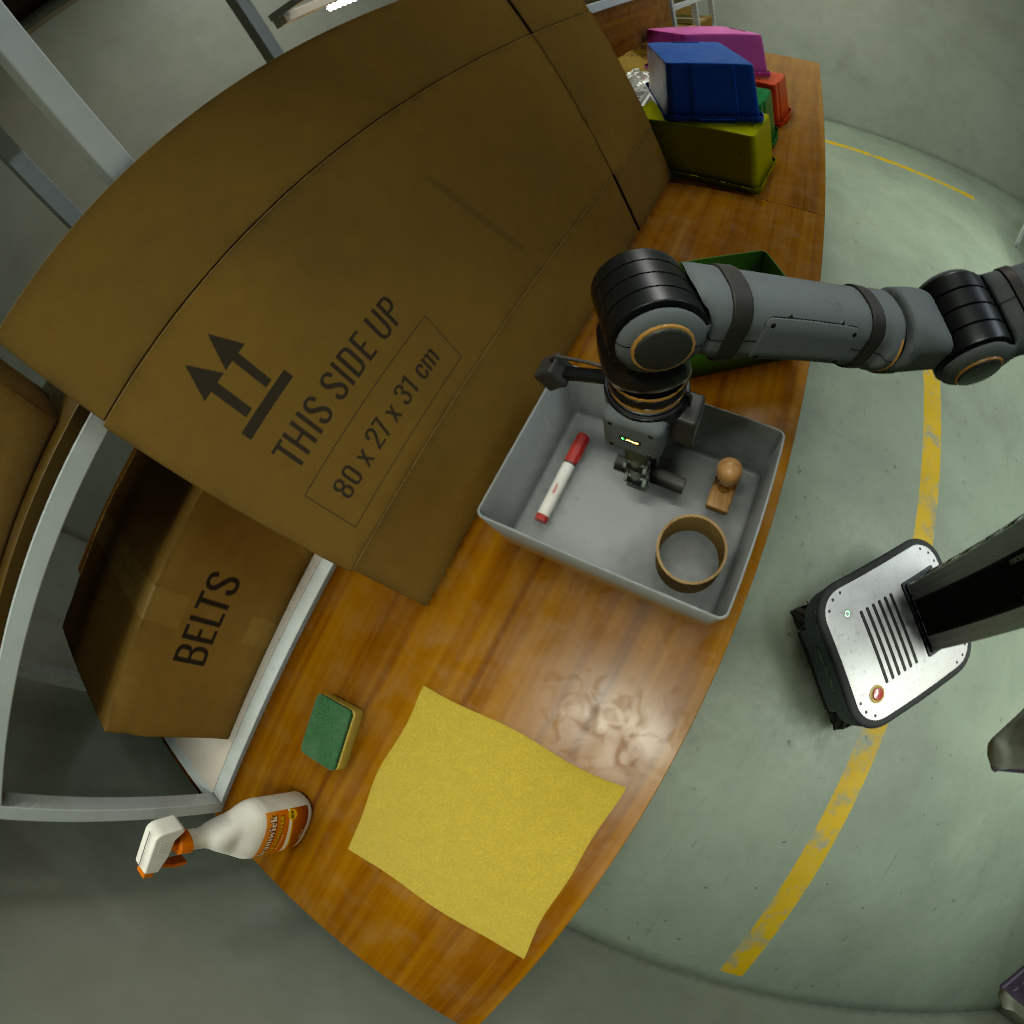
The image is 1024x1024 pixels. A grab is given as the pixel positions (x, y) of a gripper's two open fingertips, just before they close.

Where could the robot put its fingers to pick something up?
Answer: [[689, 544], [692, 508]]

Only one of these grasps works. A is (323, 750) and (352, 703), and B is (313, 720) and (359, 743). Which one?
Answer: B

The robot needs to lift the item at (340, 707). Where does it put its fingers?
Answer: [[327, 692], [359, 743]]

